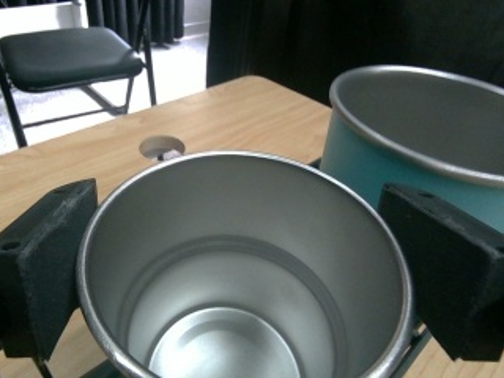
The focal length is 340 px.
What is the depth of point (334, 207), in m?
0.092
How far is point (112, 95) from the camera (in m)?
1.720
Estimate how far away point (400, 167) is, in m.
0.108
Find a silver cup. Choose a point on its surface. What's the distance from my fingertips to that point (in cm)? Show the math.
Where the fingertips would meet: at (234, 211), depth ≈ 11.4 cm
Silver cup: at (241, 260), depth ≈ 11.6 cm
Forward = object depth - fingertip depth = 11.6 - 11.4 = 0.2 cm
Right of the fingertips ≈ 0.3 cm
Down from the fingertips ≈ 1.7 cm
Total distance = √(forward² + right² + down²) = √(0.2² + 0.3² + 1.7²) = 1.7 cm
